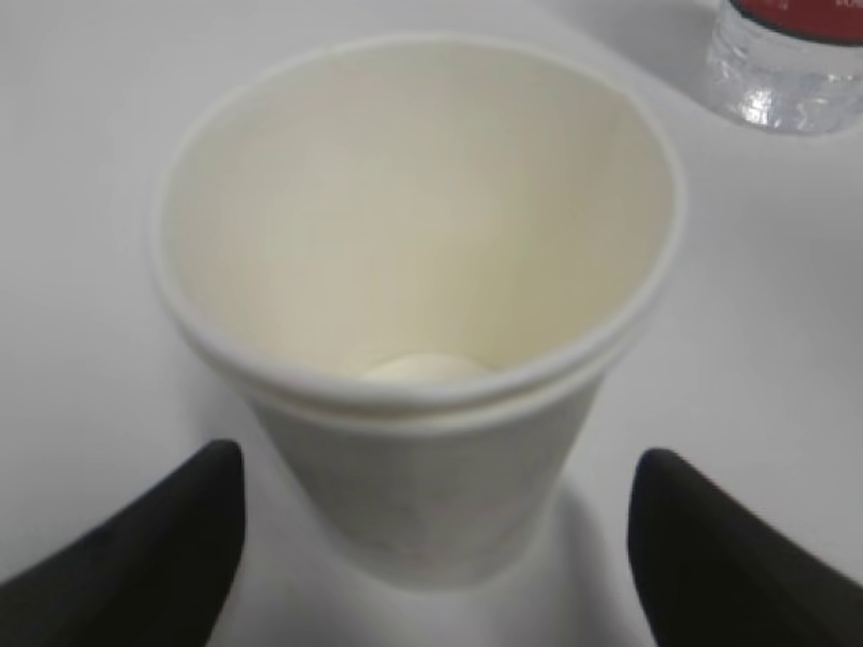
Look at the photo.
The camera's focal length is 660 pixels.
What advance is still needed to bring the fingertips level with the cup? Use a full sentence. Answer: The axial distance from the jaws to the cup is 0.034 m.
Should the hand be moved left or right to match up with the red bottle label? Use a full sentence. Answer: Relative to the end effector, the red bottle label falls on the right.
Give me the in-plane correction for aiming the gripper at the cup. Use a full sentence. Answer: The gripper is lined up with the cup once it moves 0.005 m left and 0.036 m up.
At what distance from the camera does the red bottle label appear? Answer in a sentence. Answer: The distance between the camera and the red bottle label comes out to 0.210 m.
